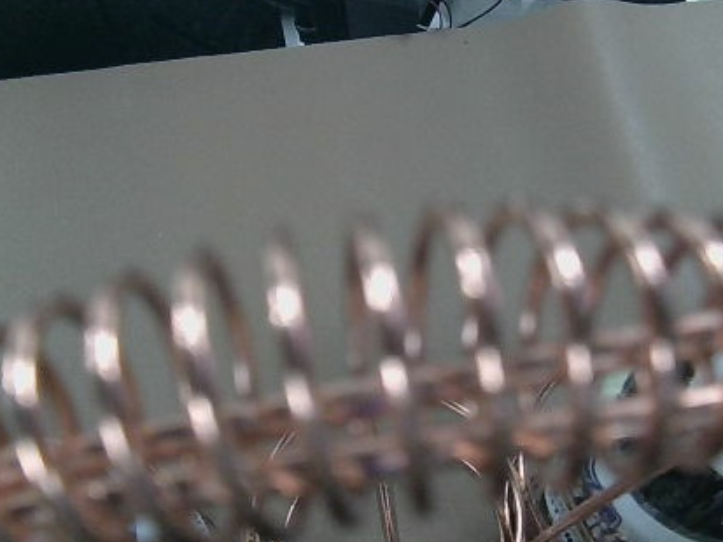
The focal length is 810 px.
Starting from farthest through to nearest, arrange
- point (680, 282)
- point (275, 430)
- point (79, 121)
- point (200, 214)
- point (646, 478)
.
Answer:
point (79, 121) → point (200, 214) → point (680, 282) → point (646, 478) → point (275, 430)

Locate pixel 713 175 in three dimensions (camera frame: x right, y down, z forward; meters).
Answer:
(0.192, -0.052, 0.440)

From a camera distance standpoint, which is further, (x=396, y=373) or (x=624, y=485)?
(x=624, y=485)

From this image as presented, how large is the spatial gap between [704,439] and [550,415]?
2.2cm

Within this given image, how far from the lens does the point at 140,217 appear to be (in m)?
0.447

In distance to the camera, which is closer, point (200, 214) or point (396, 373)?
point (396, 373)

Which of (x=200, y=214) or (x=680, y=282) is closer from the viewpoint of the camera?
(x=680, y=282)

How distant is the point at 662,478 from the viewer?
0.187 metres

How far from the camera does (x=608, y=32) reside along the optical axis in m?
0.496

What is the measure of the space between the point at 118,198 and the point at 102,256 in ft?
0.120

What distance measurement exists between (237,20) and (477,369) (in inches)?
17.41

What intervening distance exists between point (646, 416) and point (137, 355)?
331mm

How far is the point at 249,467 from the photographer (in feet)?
0.342

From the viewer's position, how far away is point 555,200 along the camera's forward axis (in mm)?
438

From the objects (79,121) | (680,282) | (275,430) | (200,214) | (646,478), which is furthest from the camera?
(79,121)

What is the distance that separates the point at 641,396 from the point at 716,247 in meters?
0.029

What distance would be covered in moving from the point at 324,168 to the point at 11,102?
0.192 metres

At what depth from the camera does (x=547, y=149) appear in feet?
1.491

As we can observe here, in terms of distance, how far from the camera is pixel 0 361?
1.340 ft

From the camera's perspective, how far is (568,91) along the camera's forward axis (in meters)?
0.474

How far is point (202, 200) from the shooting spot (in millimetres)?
450

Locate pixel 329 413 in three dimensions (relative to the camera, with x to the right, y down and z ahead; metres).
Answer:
(-0.004, 0.019, 0.107)

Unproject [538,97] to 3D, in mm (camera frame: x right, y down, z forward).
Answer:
(102, -101, 473)
